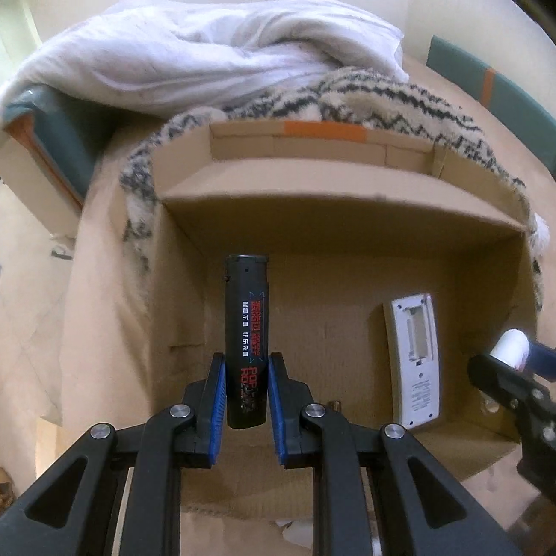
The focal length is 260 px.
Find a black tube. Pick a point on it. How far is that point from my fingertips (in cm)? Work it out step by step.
Where the fingertips would meet: at (246, 359), depth: about 13.1 cm
Black tube: at (246, 338), depth: about 11.0 cm
Forward = object depth - fingertip depth = 11.0 - 13.1 = -2.1 cm
Right of the fingertips: about 0.0 cm
Down from the fingertips: about -1.5 cm
Straight-line distance = sqrt(forward^2 + right^2 + down^2) = sqrt((-2.1)^2 + 0.0^2 + (-1.5)^2) = 2.6 cm
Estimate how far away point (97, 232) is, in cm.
32.7
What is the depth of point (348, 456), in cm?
5.7
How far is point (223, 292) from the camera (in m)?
0.233
